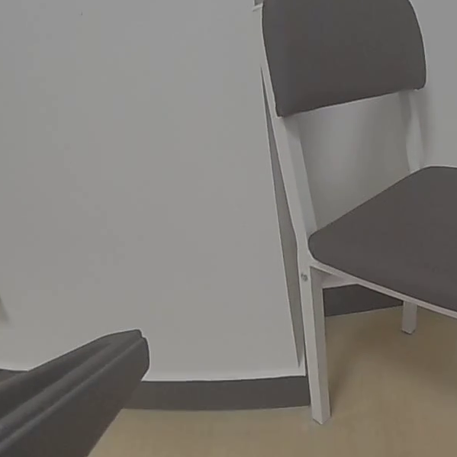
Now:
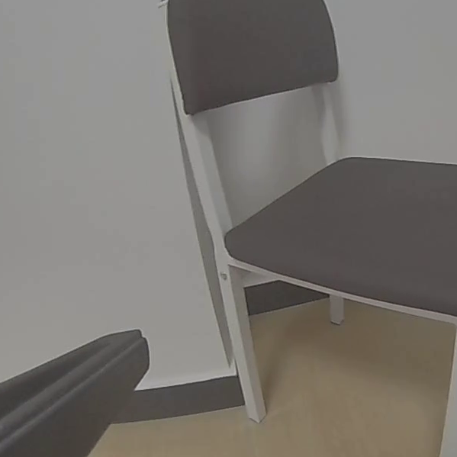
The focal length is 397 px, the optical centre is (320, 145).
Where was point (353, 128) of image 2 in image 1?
[438, 137]
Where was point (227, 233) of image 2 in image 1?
[311, 235]
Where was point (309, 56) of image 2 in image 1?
[397, 62]
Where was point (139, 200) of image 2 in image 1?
[226, 197]
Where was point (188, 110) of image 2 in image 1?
[280, 112]
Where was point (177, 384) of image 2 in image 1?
[245, 379]
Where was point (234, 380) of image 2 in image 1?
[303, 380]
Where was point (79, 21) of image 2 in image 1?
[175, 23]
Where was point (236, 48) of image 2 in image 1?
[327, 53]
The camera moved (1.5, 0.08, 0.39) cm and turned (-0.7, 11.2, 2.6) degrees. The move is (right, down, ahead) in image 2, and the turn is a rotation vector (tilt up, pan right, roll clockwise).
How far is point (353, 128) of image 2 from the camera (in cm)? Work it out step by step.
Same point in image 1: (438, 137)
Lens distortion: small
With the camera's turn undone = (438, 137) rotated by (0.7, -11.2, -2.6) degrees = (357, 129)
Disparity in x = 357 - 353 = 4 px, too small to triangulate
Depth by eye: about 95.8 cm
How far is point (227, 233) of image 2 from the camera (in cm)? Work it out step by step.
Same point in image 1: (311, 235)
Lens distortion: small
With the camera's turn undone = (311, 235) rotated by (0.7, -11.2, -2.6) degrees = (236, 234)
Disparity in x = 236 - 227 = 9 px, too small to triangulate
Depth by eye: about 54.9 cm
